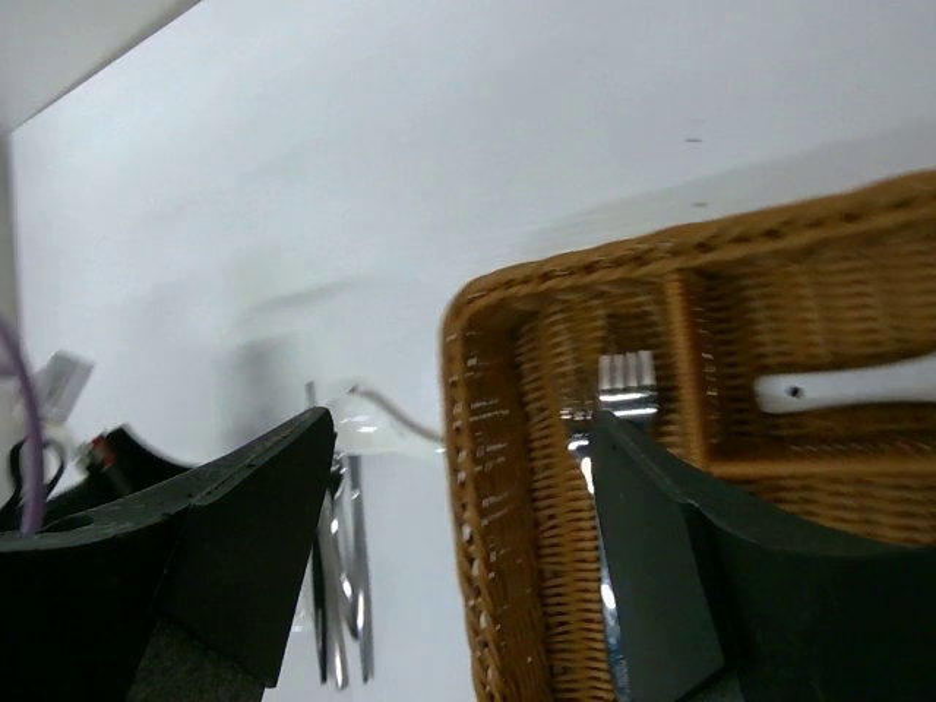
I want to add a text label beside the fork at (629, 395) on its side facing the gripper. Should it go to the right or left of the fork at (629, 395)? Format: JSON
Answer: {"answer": "left"}
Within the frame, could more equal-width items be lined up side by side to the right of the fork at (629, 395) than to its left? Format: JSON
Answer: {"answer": "no"}
